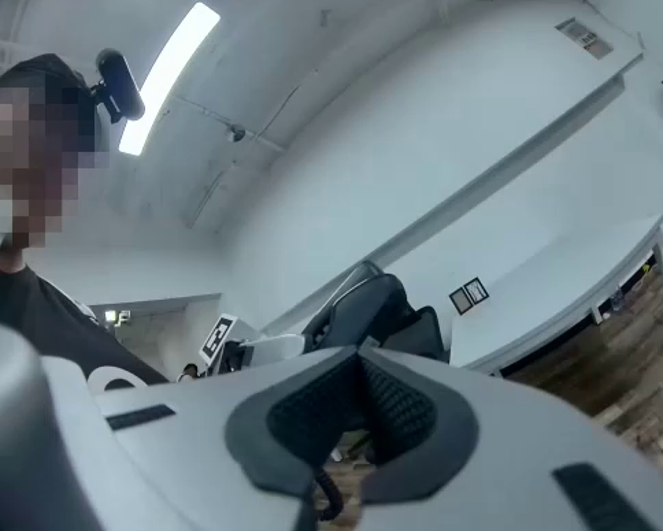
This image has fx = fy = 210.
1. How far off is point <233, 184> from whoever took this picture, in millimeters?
Depth: 2207 mm.
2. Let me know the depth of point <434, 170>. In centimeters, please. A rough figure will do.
Approximately 129 cm.
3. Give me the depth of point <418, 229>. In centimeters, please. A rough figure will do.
Somewhere near 148 cm.
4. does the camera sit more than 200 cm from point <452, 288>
No.
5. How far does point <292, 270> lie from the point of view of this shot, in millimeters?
Around 2042 mm.
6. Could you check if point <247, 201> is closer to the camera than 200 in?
Yes.
